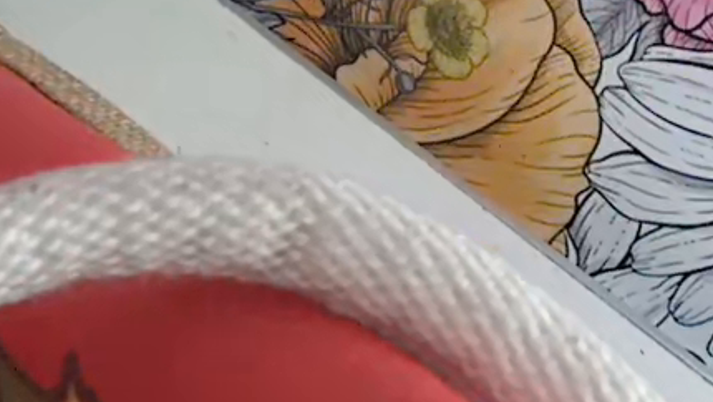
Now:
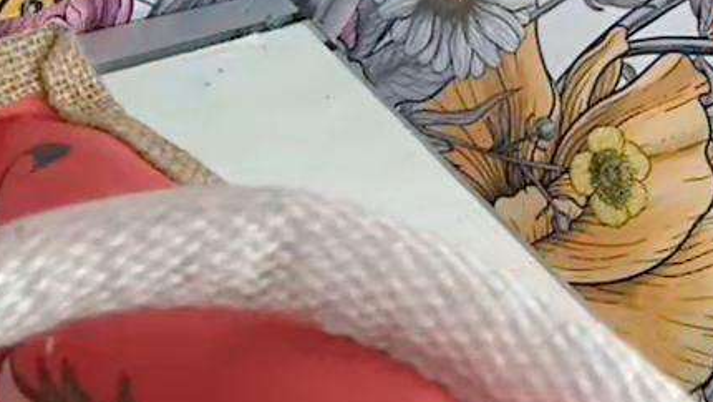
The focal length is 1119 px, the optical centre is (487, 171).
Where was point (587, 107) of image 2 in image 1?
out of view
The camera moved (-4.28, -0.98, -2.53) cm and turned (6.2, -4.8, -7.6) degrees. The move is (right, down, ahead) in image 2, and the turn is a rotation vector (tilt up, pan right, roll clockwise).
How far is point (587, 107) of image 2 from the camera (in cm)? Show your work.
Same point in image 1: out of view, so can't triangulate
Depth ≈ 77.3 cm
